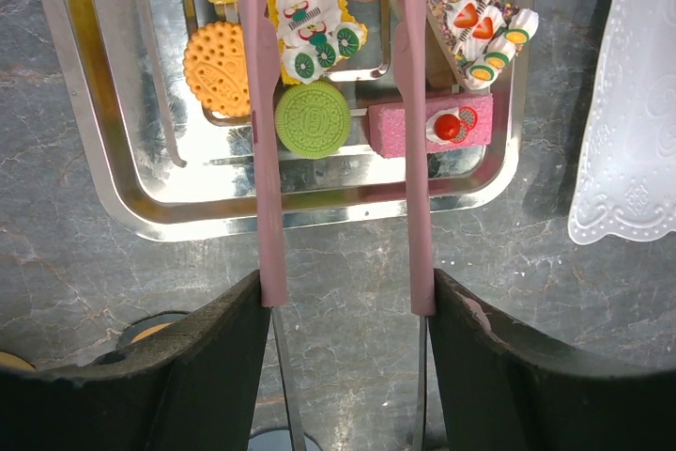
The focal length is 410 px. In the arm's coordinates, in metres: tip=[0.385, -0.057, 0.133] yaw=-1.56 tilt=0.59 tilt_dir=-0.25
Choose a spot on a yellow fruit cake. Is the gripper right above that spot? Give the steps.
Yellow fruit cake: pixel (316, 38)
Spot straight below the gripper: (318, 203)
Error right in the image ≈ -0.001 m
Error up in the image ≈ 0.091 m
Image right, in the arm's axes = (cos(yaw), sin(yaw)) = (cos(-1.56), sin(-1.56)) = (0.011, -1.000)
Image up, in the arm's axes = (-sin(yaw), cos(yaw)) = (1.000, 0.011)
Move = error right × image right + error up × image up = -0.001 × (0.011, -1.000) + 0.091 × (1.000, 0.011) = (0.091, 0.002) m
Goal = tip + move = (0.385, -0.057) + (0.091, 0.002) = (0.476, -0.055) m
Distance to move = √(0.091² + 0.002²) = 0.091 m
Lined up (within 0.02 m)? 0.091 ≥ 0.02, so no
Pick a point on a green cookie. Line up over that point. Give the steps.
Green cookie: pixel (313, 119)
Spot straight below the gripper: (318, 203)
Error right in the image ≈ -0.002 m
Error up in the image ≈ 0.051 m
Image right, in the arm's axes = (cos(yaw), sin(yaw)) = (cos(-1.56), sin(-1.56)) = (0.011, -1.000)
Image up, in the arm's axes = (-sin(yaw), cos(yaw)) = (1.000, 0.011)
Move = error right × image right + error up × image up = -0.002 × (0.011, -1.000) + 0.051 × (1.000, 0.011) = (0.051, 0.003) m
Goal = tip + move = (0.385, -0.057) + (0.051, 0.003) = (0.436, -0.054) m
Distance to move = √(0.051² + 0.003²) = 0.051 m
Lined up before the move (within 0.02 m)? 0.051 ≥ 0.02, so no
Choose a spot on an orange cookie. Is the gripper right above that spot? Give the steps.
Orange cookie: pixel (218, 82)
Spot straight below the gripper: (318, 203)
Error right in the image ≈ -0.052 m
Error up in the image ≈ 0.072 m
Image right, in the arm's axes = (cos(yaw), sin(yaw)) = (cos(-1.56), sin(-1.56)) = (0.011, -1.000)
Image up, in the arm's axes = (-sin(yaw), cos(yaw)) = (1.000, 0.011)
Move = error right × image right + error up × image up = -0.052 × (0.011, -1.000) + 0.072 × (1.000, 0.011) = (0.071, 0.053) m
Goal = tip + move = (0.385, -0.057) + (0.071, 0.053) = (0.456, -0.004) m
Distance to move = √(0.071² + 0.053²) = 0.089 m
Lined up (within 0.02 m)? 0.089 ≥ 0.02, so no
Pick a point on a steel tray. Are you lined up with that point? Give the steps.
Steel tray: pixel (118, 178)
Spot straight below the gripper: (318, 203)
Error right in the image ≈ -0.114 m
Error up in the image ≈ 0.020 m
Image right, in the arm's axes = (cos(yaw), sin(yaw)) = (cos(-1.56), sin(-1.56)) = (0.011, -1.000)
Image up, in the arm's axes = (-sin(yaw), cos(yaw)) = (1.000, 0.011)
Move = error right × image right + error up × image up = -0.114 × (0.011, -1.000) + 0.020 × (1.000, 0.011) = (0.019, 0.114) m
Goal = tip + move = (0.385, -0.057) + (0.019, 0.114) = (0.404, 0.057) m
Distance to move = √(0.019² + 0.114²) = 0.116 m
Lined up (within 0.02 m)? 0.116 ≥ 0.02, so no
